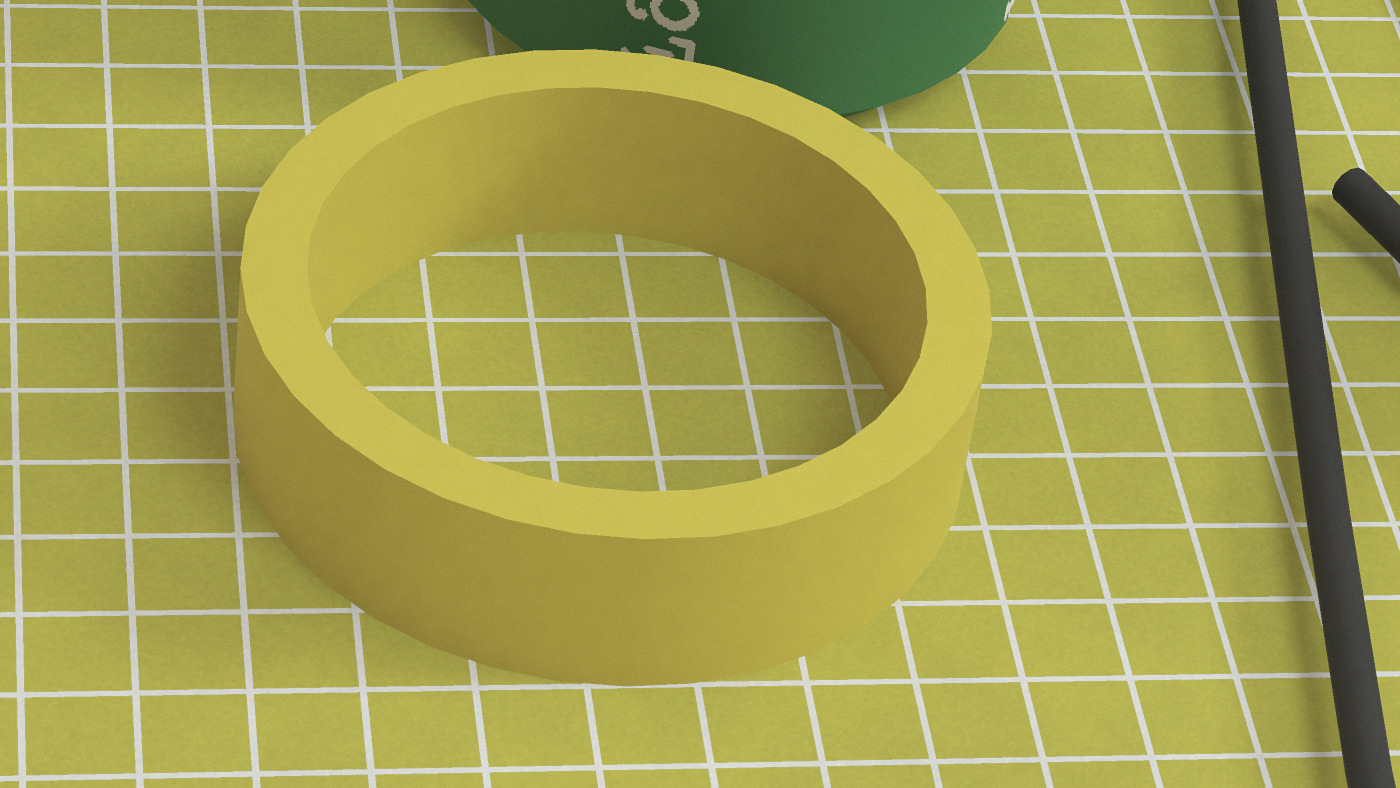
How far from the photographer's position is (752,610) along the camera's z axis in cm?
52.5

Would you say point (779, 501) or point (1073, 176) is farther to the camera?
point (1073, 176)

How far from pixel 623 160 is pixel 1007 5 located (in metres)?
0.07

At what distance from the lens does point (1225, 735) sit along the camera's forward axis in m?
0.53

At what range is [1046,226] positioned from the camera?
0.60 m

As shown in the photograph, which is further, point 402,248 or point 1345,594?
point 402,248

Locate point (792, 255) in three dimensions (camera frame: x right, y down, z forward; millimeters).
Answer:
(12, -18, 583)

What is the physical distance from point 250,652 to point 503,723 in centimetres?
3.1

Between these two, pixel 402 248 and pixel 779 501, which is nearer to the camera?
pixel 779 501

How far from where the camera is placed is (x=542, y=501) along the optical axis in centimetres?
51.6

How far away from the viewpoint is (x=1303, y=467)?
1.843 ft

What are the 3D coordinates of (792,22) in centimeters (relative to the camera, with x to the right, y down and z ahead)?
(1.2, -4.9, 59.3)

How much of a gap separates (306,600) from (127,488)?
29 millimetres

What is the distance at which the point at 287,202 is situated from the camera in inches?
21.71

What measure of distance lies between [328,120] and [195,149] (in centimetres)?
3.7

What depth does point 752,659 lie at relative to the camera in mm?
531

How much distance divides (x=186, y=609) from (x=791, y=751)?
0.241ft

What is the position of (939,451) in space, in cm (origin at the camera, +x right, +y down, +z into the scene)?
(2.8, 0.7, 53.3)

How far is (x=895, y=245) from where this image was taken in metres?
0.56

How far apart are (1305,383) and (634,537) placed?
0.343 feet

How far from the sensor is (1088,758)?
0.53m
